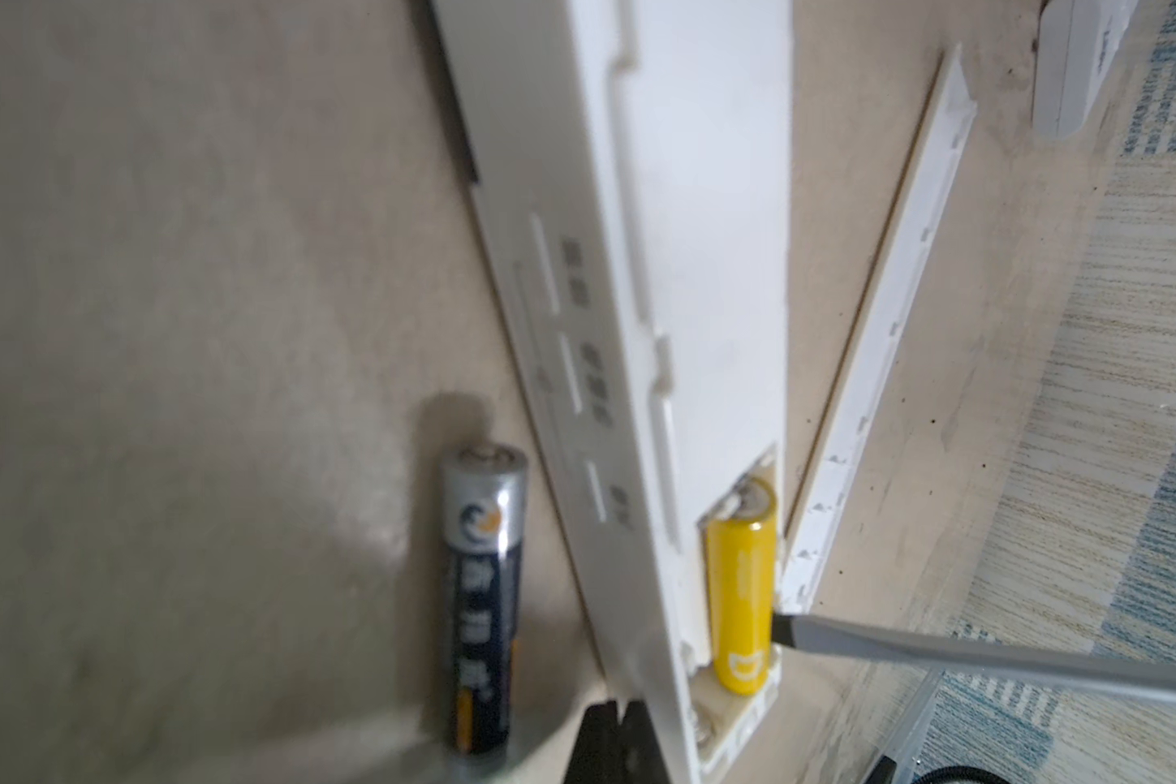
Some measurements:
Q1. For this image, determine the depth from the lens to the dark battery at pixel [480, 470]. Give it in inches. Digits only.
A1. 2.4

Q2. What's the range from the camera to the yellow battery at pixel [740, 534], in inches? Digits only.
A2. 3.1

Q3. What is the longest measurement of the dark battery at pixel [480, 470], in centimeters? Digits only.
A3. 3.9

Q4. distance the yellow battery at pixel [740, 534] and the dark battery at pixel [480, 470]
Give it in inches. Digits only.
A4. 1.5

